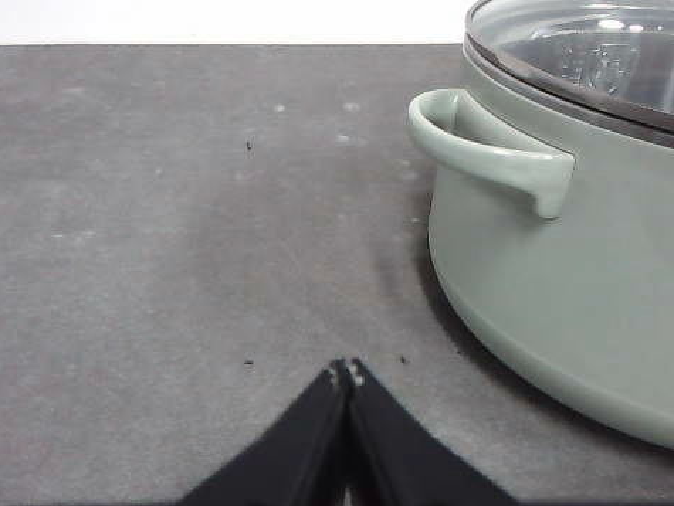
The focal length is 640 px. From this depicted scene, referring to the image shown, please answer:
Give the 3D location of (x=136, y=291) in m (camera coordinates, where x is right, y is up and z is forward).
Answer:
(-0.107, -0.020, 0.346)

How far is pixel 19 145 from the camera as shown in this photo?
0.496 metres

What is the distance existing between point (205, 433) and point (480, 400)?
120 mm

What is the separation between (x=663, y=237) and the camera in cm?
20.4

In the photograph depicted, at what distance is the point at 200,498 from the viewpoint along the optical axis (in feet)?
0.265

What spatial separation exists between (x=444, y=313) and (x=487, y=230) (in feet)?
0.284

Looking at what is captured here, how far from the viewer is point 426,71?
663 millimetres

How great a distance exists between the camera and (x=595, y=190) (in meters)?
0.212

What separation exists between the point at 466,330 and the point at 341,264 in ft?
0.279

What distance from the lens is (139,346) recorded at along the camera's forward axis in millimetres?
310

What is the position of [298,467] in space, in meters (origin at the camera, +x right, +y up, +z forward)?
(-0.005, -0.029, 0.087)

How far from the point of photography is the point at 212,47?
722mm

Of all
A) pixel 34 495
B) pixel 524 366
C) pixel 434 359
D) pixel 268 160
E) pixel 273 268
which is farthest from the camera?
pixel 268 160

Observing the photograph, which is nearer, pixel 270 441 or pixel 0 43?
pixel 270 441

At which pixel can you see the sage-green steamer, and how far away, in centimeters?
(620, 294), 22.1 centimeters

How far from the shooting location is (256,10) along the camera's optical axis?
0.727m

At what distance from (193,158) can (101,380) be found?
0.233 metres

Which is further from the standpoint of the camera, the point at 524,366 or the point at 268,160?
the point at 268,160

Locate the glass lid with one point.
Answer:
(647,50)
